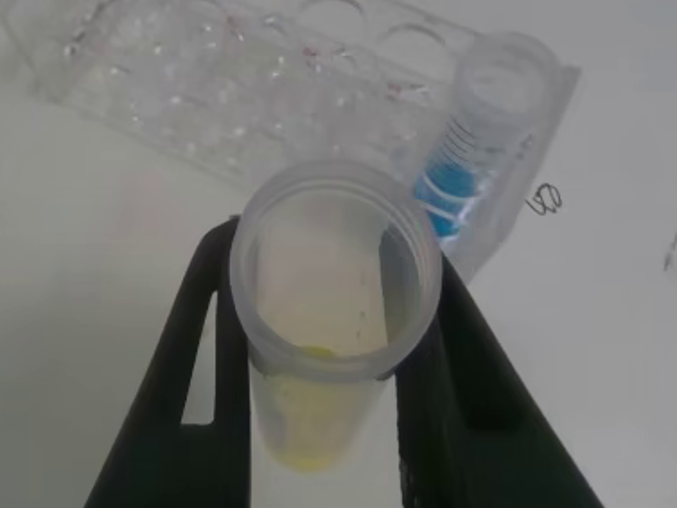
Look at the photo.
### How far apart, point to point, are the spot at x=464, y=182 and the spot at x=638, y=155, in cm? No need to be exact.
15

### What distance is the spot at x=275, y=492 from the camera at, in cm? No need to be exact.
25

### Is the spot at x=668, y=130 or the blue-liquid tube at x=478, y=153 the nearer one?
blue-liquid tube at x=478, y=153

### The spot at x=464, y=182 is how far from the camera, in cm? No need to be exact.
22

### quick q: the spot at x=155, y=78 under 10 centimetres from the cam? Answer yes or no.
no

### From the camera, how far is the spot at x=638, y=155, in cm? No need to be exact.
32

